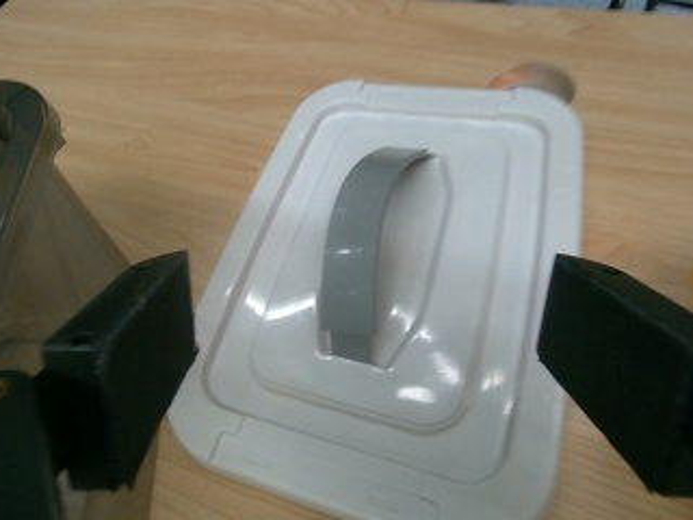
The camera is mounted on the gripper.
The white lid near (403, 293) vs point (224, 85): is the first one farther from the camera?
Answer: No.
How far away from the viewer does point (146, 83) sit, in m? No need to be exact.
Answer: 0.36 meters.
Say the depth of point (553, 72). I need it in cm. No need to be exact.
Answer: 30 centimeters.
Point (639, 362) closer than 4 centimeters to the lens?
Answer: No.
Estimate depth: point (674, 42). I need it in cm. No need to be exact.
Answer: 29 centimeters.
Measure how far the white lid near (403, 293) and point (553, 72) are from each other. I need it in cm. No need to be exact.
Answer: 18 centimeters.
